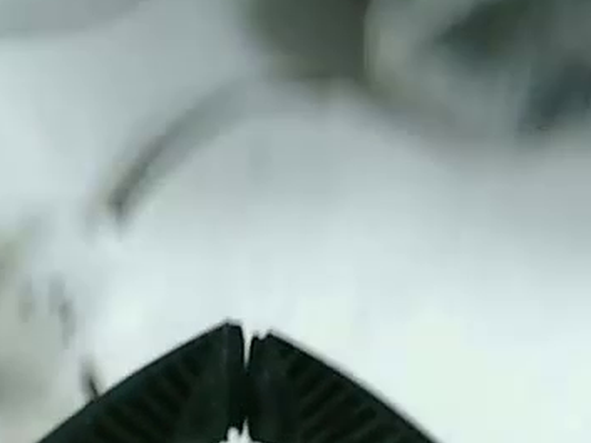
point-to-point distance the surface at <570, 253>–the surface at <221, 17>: 0.174 meters.
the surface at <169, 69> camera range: 0.290 meters.
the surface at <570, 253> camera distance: 0.319 meters.
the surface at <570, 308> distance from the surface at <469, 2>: 0.126 meters.
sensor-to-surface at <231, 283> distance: 0.251 meters.
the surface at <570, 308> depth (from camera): 0.303 meters.
